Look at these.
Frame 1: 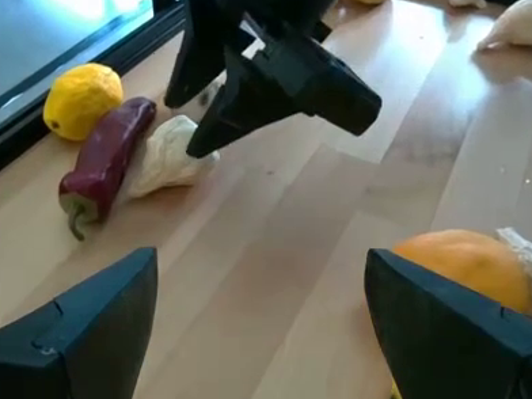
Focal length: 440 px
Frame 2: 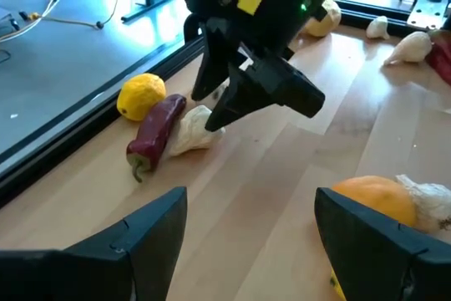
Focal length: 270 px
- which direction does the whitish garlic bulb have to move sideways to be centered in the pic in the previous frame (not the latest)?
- left
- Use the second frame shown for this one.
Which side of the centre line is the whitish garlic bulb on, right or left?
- right
